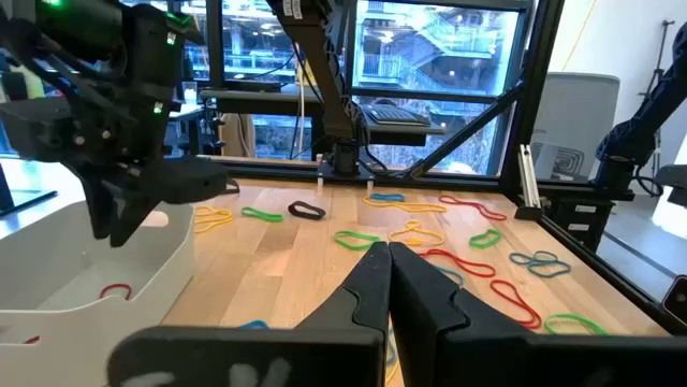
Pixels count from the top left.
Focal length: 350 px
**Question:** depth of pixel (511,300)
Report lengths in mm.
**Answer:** 398 mm

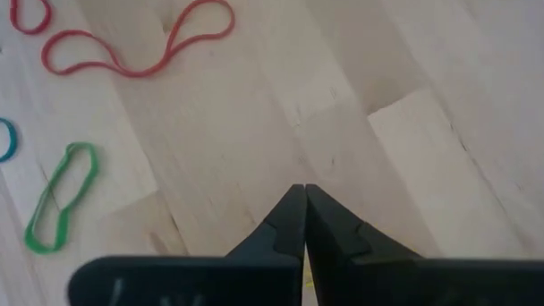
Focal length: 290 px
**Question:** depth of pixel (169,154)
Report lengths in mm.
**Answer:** 191 mm

